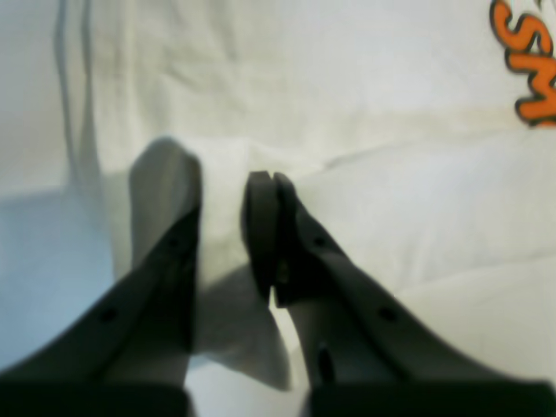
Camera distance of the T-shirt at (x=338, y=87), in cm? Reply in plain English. The camera sees the T-shirt at (x=338, y=87) at a depth of 17.7 cm.
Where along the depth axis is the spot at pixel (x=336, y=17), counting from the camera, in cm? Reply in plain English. The depth of the spot at pixel (x=336, y=17) is 18.0 cm.
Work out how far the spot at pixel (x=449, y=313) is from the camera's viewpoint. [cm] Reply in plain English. Along the camera's viewing axis, the spot at pixel (x=449, y=313) is 17.8 cm out.
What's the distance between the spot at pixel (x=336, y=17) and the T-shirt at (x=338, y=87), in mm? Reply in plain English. The 3D distance between the spot at pixel (x=336, y=17) and the T-shirt at (x=338, y=87) comes to 41 mm.
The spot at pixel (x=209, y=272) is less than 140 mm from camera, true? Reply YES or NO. YES.
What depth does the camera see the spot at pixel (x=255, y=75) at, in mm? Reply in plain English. From where the picture was taken, the spot at pixel (x=255, y=75) is about 161 mm away.
